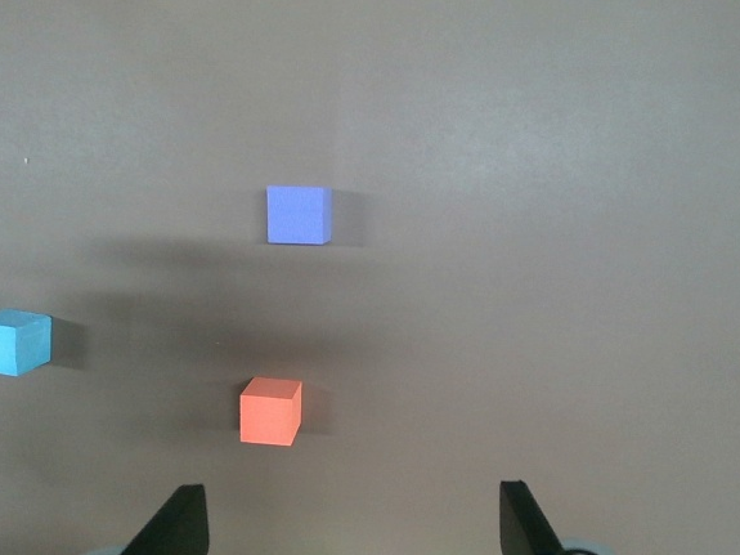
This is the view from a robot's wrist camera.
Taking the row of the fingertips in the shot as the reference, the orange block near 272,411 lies above it.
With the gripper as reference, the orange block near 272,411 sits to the left.
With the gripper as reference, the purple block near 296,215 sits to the left.
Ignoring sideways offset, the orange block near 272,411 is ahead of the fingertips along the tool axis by 0.412 m.
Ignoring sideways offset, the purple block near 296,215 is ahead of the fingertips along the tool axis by 0.381 m.
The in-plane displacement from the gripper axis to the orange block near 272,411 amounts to 0.120 m left and 0.108 m down.
